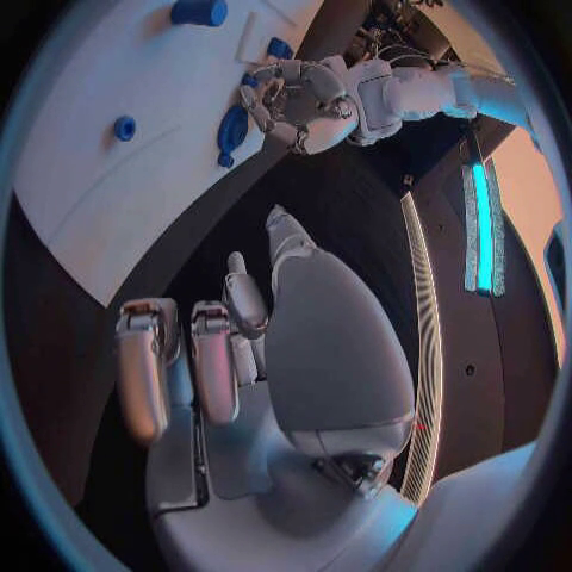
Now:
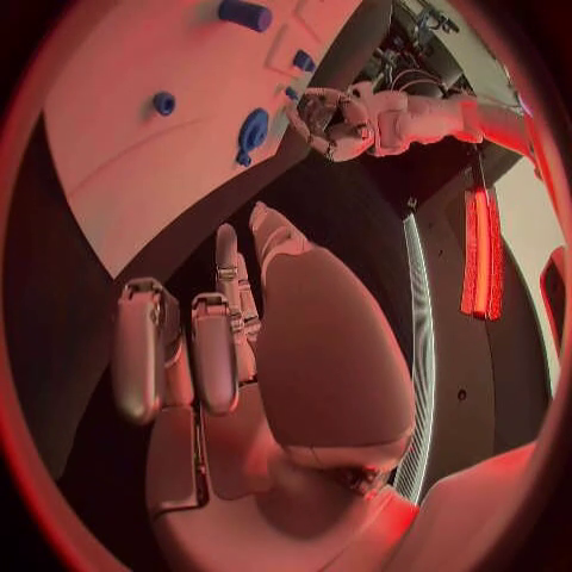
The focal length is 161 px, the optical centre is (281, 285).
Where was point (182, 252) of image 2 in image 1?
[174, 264]
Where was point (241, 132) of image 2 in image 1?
[219, 134]
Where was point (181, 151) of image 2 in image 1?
[156, 168]
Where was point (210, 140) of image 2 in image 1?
[185, 149]
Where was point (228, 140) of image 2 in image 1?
[205, 144]
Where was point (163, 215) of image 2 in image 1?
[147, 234]
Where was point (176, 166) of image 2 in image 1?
[153, 183]
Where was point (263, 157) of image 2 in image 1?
[248, 155]
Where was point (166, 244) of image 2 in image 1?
[155, 261]
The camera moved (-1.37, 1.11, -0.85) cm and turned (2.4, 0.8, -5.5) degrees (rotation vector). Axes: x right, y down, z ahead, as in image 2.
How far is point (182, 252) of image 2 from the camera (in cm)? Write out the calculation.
In image 1: (174, 264)
Lens distortion: too large to triangulate
Depth by eye: about 27.3 cm
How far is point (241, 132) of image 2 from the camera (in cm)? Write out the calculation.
In image 1: (219, 134)
Lens distortion: too large to triangulate
Depth by eye: about 18.9 cm
